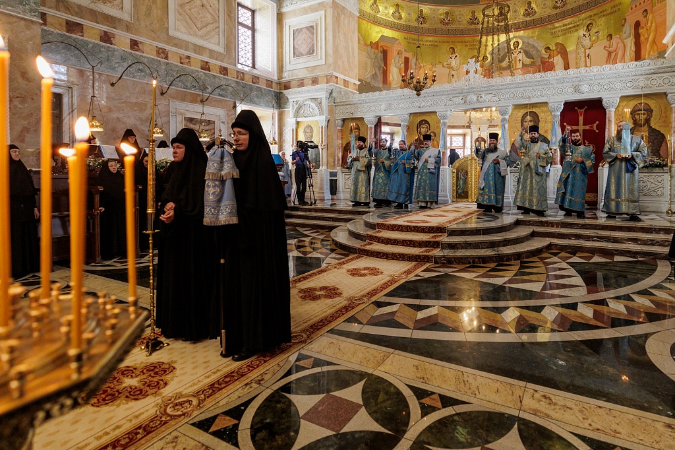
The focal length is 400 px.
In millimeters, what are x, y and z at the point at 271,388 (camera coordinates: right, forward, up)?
(-408, 2510, -1016)

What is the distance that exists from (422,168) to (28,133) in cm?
900

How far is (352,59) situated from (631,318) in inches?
625

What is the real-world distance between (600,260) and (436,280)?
10.1ft

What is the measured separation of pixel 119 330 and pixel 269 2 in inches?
705

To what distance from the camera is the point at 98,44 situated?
1024cm

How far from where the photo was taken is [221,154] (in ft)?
9.02

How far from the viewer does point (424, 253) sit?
6371mm

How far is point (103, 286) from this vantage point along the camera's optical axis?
4.89 meters

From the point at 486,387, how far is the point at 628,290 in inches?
127

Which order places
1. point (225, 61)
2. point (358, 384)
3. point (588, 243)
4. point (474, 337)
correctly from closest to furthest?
point (358, 384) < point (474, 337) < point (588, 243) < point (225, 61)

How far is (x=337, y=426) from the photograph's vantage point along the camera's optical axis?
6.97 ft

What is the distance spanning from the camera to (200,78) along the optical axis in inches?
518

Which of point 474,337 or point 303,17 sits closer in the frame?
point 474,337

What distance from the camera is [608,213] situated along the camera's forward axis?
8633 mm

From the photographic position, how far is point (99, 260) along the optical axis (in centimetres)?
636

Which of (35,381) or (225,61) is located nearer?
(35,381)

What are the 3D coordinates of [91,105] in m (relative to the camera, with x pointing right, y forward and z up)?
(-5.99, 9.83, 2.92)

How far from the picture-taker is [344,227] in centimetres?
915

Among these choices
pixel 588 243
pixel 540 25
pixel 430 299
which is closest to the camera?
pixel 430 299

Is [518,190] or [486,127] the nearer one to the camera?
[518,190]

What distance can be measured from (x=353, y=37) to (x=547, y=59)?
9.34 metres

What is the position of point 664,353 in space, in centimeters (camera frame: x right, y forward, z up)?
(239, 295, -94)
